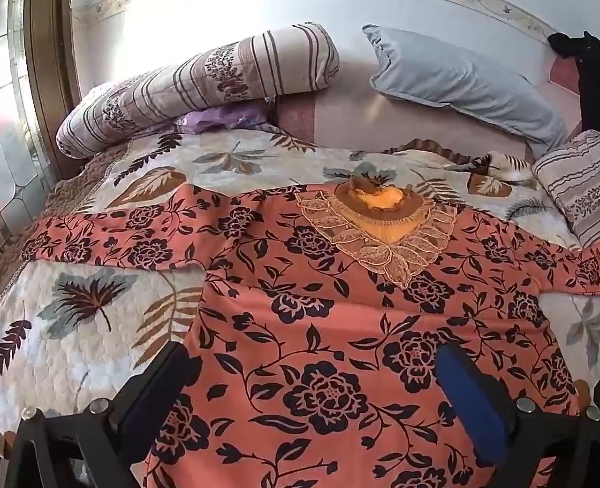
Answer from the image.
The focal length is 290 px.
Is a quilt in the frame? Write 1 for yes and 0 for no.

1

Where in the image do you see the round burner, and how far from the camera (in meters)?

I don't see a round burner.

What's the z-distance of pixel (525, 205) from the camera? Give it in meters.

0.519 m

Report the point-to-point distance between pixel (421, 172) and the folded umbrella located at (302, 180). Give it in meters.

I can't answer that: there isn't a folded umbrella in the photo.

How far back is pixel (376, 135) relative to pixel (368, 187), as seen by the camera? Give it in meters.

0.153 m

